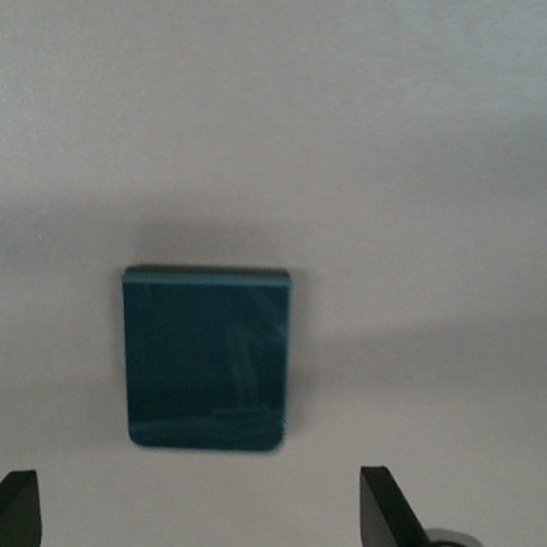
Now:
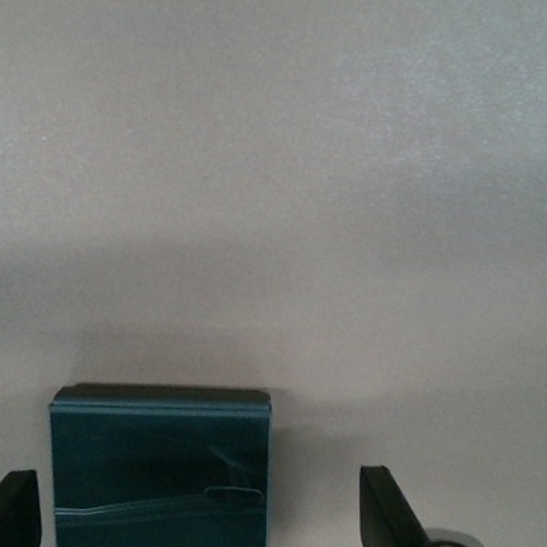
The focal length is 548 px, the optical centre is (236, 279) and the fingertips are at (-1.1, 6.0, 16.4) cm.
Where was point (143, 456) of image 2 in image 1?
[192, 314]
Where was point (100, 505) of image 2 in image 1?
[160, 353]
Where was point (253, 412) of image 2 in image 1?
[276, 281]
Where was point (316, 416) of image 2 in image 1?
[326, 289]
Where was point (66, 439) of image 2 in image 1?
[134, 302]
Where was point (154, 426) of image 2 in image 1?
[201, 292]
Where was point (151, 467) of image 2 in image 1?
[199, 323]
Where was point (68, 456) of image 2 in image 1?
[135, 315]
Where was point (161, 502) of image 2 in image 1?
[206, 349]
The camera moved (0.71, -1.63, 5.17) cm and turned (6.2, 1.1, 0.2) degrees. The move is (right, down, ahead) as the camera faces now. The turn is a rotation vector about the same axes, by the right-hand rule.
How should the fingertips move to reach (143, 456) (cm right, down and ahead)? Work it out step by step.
In image 1: (192, 314)
Lens distortion: small
Without the rotation = (192, 314) rotated by (-6.2, -1.1, -0.2) degrees = (181, 374)
Parallax in y = 374 - 456 = -82 px
Pixels from centre = 374 - 279 = 95 px
Depth = (focal length × move down - pixels from centre × move ahead) / parallax = (548 × (-1.63) - 95 × 5.17) / (-82) = (-893.24 - 491.15) / (-82) = -1384.39 / (-82) = 16.9 cm
Right of the camera = (x - centre x) × depth / focal length = (143 - 236) × 16.9 / 548 = -2.9 cm
Down from the camera = (y - centre y) × depth / focal length = (456 - 279) × 16.9 / 548 = 5.5 cm
From the fingertips = (right, down, depth) - fingertips = (-2.9, 5.5, 16.9) - (-1.1, 6.0, 16.4) = (-1.8, -0.5, 0.5) cm
Between the fingers? yes
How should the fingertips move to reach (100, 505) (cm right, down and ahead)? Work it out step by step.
In image 1: (160, 353)
Lens distortion: small
Without the rotation = (160, 353) rotated by (-6.2, -1.1, -0.2) degrees = (148, 415)
Parallax in y = 415 - 505 = -90 px
Pixels from centre = 415 - 279 = 136 px
Depth = (focal length × move down - pixels from centre × move ahead) / parallax = (548 × (-1.63) - 136 × 5.17) / (-90) = (-893.24 - 703.12) / (-90) = -1596.36 / (-90) = 17.7 cm
Right of the camera = (x - centre x) × depth / focal length = (100 - 236) × 17.7 / 548 = -4.4 cm
Down from the camera = (y - centre y) × depth / focal length = (505 - 279) × 17.7 / 548 = 7.3 cm
From the fingertips = (right, down, depth) - fingertips = (-4.4, 7.3, 17.7) - (-1.1, 6.0, 16.4) = (-3.3, 1.3, 1.3) cm
Between the fingers? maybe
